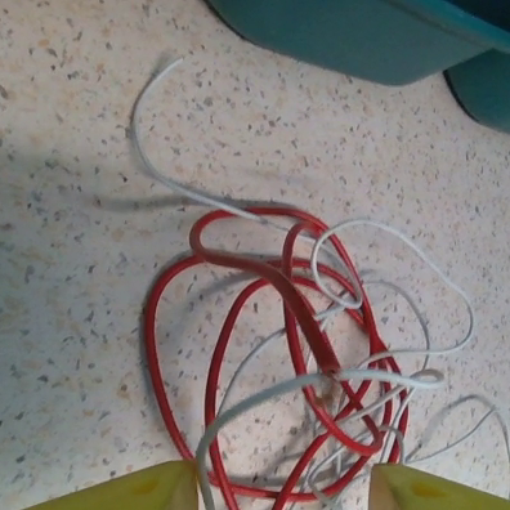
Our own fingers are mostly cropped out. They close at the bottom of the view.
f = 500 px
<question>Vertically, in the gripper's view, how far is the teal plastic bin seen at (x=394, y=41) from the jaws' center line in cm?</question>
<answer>7.6 centimeters up relative to the gripper axis.</answer>
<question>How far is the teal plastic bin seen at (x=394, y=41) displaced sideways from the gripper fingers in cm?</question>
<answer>Roughly 4.1 centimeters to the right.</answer>
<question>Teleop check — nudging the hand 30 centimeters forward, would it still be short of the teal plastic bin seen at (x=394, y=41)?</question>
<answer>No</answer>
